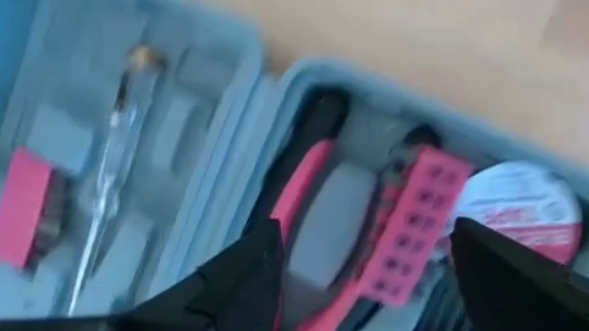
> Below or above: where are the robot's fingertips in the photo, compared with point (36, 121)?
below
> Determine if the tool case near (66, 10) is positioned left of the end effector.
yep
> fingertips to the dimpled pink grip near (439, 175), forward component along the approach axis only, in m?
0.023 m
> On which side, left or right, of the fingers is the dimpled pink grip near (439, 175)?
right
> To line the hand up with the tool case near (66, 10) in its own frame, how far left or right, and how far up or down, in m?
left 0.130 m, up 0.064 m
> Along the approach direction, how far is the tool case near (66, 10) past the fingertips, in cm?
8.8 cm
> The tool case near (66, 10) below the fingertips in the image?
nope
